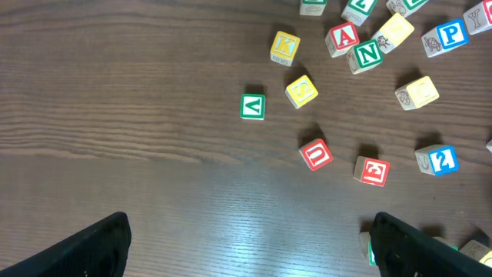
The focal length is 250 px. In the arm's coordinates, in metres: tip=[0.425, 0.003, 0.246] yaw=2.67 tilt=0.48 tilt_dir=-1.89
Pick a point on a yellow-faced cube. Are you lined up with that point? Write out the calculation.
Yellow-faced cube: at (301, 91)
Where the gripper would land: (261, 167)
Offset right in the picture ≈ 0.050 m
Offset up in the picture ≈ 0.097 m
Picture right, in the arm's axes = (cos(yaw), sin(yaw)) = (cos(2.67), sin(2.67)) = (-0.891, 0.454)
Picture up, in the arm's axes = (-sin(yaw), cos(yaw)) = (-0.454, -0.891)
Move = offset right · picture right + offset up · picture up = 0.050 · (-0.891, 0.454) + 0.097 · (-0.454, -0.891) = (-0.089, -0.064) m
Goal = tip + move = (0.425, 0.003) + (-0.089, -0.064) = (0.336, -0.061) m
Distance to move = √((-0.089)² + (-0.064)²) = 0.110 m
Lined up (within 0.02 m)? 0.110 ≥ 0.02, so no
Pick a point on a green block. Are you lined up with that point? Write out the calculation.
Green block: at (254, 101)
Where the gripper would land: (261, 167)
Offset right in the picture ≈ -0.009 m
Offset up in the picture ≈ 0.086 m
Picture right, in the arm's axes = (cos(yaw), sin(yaw)) = (cos(2.67), sin(2.67)) = (-0.891, 0.454)
Picture up, in the arm's axes = (-sin(yaw), cos(yaw)) = (-0.454, -0.891)
Move = offset right · picture right + offset up · picture up = -0.009 · (-0.891, 0.454) + 0.086 · (-0.454, -0.891) = (-0.031, -0.081) m
Goal = tip + move = (0.425, 0.003) + (-0.031, -0.081) = (0.394, -0.078) m
Distance to move = √((-0.031)² + (-0.081)²) = 0.087 m
Lined up (within 0.02 m)? 0.087 ≥ 0.02, so no
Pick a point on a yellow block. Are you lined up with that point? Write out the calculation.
Yellow block: at (397, 29)
Where the gripper would land: (261, 167)
Offset right in the picture ≈ 0.165 m
Offset up in the picture ≈ 0.172 m
Picture right, in the arm's axes = (cos(yaw), sin(yaw)) = (cos(2.67), sin(2.67)) = (-0.891, 0.454)
Picture up, in the arm's axes = (-sin(yaw), cos(yaw)) = (-0.454, -0.891)
Move = offset right · picture right + offset up · picture up = 0.165 · (-0.891, 0.454) + 0.172 · (-0.454, -0.891) = (-0.225, -0.078) m
Goal = tip + move = (0.425, 0.003) + (-0.225, -0.078) = (0.200, -0.075) m
Distance to move = √((-0.225)² + (-0.078)²) = 0.238 m
Lined up (within 0.02 m)? 0.238 ≥ 0.02, so no
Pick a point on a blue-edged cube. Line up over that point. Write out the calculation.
Blue-edged cube: at (447, 37)
Where the gripper would land: (261, 167)
Offset right in the picture ≈ 0.222 m
Offset up in the picture ≈ 0.161 m
Picture right, in the arm's axes = (cos(yaw), sin(yaw)) = (cos(2.67), sin(2.67)) = (-0.891, 0.454)
Picture up, in the arm's axes = (-sin(yaw), cos(yaw)) = (-0.454, -0.891)
Move = offset right · picture right + offset up · picture up = 0.222 · (-0.891, 0.454) + 0.161 · (-0.454, -0.891) = (-0.271, -0.043) m
Goal = tip + move = (0.425, 0.003) + (-0.271, -0.043) = (0.154, -0.040) m
Distance to move = √((-0.271)² + (-0.043)²) = 0.274 m
Lined up to begin with (within 0.02 m)? 0.274 ≥ 0.02, so no
